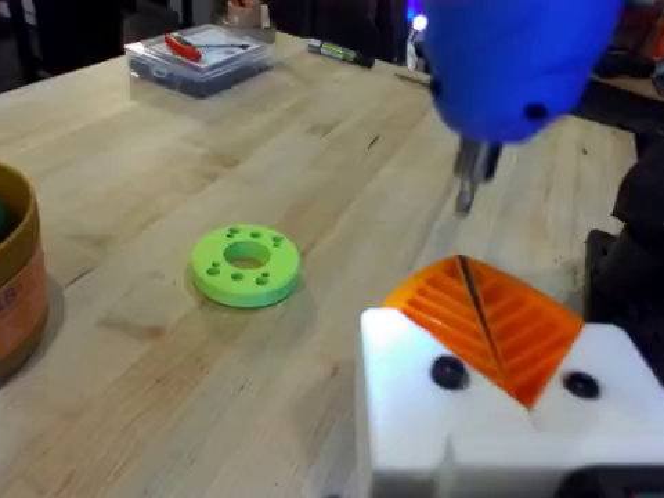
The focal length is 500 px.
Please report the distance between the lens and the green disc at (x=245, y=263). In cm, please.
43.0 centimetres.
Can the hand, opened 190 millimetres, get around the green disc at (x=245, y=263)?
Yes.
